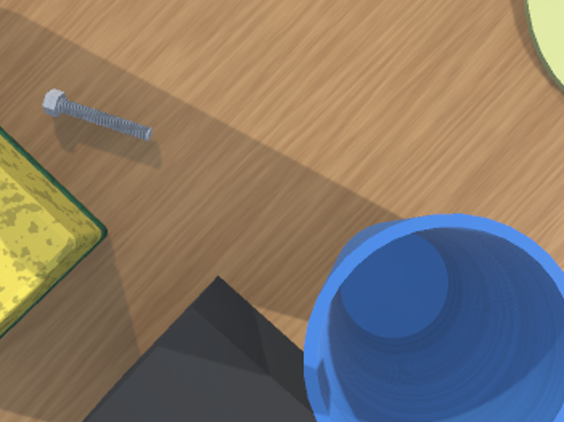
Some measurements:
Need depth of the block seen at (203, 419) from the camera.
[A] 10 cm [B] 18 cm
[B]
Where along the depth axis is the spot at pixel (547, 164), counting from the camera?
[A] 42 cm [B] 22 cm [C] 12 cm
[B]
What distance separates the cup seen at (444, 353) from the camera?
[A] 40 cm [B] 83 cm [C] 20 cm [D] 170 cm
[C]
